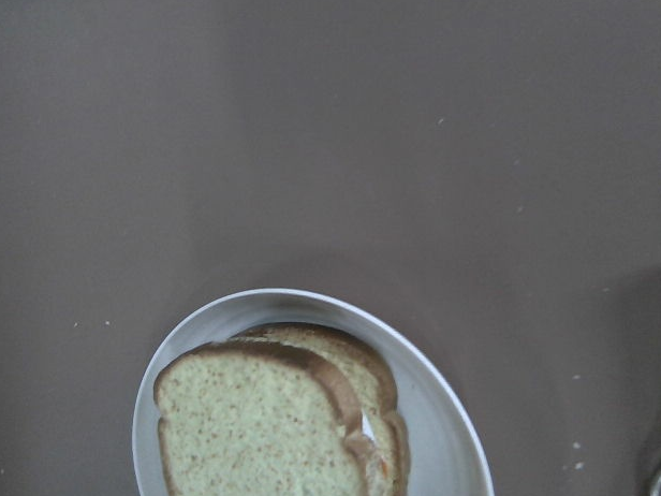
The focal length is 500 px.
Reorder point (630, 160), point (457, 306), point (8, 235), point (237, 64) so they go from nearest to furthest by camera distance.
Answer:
point (630, 160), point (457, 306), point (237, 64), point (8, 235)

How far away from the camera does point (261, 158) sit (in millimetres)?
269

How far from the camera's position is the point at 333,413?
8.56 inches

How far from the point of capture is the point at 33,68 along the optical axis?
1.064 feet

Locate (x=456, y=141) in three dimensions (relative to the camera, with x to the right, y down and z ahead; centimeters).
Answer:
(5.8, -4.9, 23.0)

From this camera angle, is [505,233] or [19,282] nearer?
[505,233]

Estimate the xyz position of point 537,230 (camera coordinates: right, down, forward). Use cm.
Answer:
(9.2, -0.8, 22.1)

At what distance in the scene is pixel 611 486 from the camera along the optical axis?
22.0cm

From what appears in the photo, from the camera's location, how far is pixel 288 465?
224mm

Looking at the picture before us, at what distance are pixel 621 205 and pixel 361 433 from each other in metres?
0.150

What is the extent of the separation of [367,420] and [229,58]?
7.92 inches

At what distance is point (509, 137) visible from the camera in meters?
0.221

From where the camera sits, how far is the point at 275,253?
27.2cm

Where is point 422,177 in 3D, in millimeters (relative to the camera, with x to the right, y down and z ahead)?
(44, -34, 237)

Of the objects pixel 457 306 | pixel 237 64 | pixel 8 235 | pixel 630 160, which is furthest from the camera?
pixel 8 235

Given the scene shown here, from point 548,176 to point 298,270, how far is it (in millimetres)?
131

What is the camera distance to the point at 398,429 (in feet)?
0.775

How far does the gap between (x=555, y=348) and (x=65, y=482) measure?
0.343 meters

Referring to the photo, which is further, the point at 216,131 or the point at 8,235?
the point at 8,235

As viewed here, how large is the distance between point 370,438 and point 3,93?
0.327 meters

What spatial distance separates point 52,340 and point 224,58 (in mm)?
228

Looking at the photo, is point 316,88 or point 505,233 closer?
point 505,233

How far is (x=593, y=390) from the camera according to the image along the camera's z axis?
219 mm
